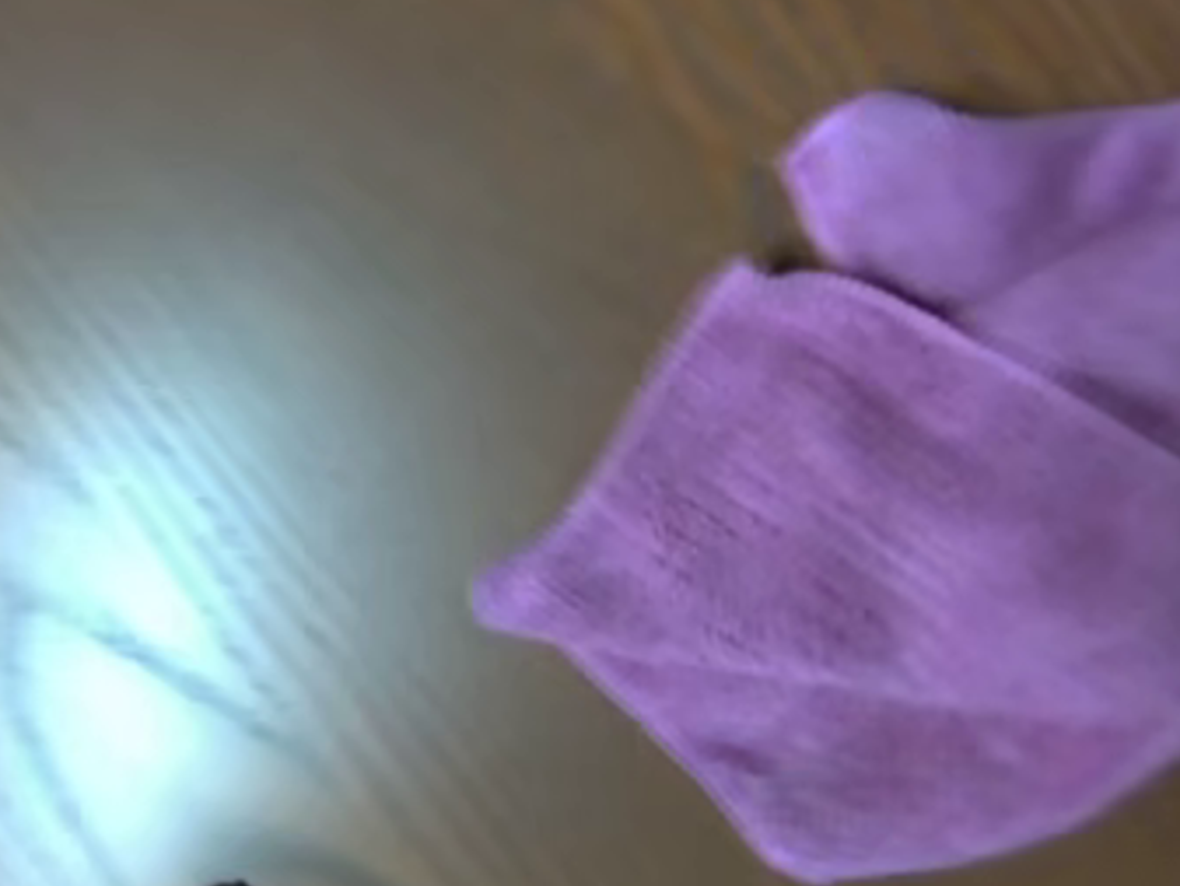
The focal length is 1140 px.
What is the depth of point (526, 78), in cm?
28.2
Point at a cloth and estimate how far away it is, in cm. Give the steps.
Location: (1062, 502)
Edge pixels: (1030, 121), (1074, 824)
Size in pixels = sqrt((1074 - 1030)**2 + (824 - 121)**2) = 704 px
Actual size ~ 17.5 cm
Distance = focal length * actual size / size in pixels = 1140 * 17.5 / 704 = 28.3 cm
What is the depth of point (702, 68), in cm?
27.7
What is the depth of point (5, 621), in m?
0.322
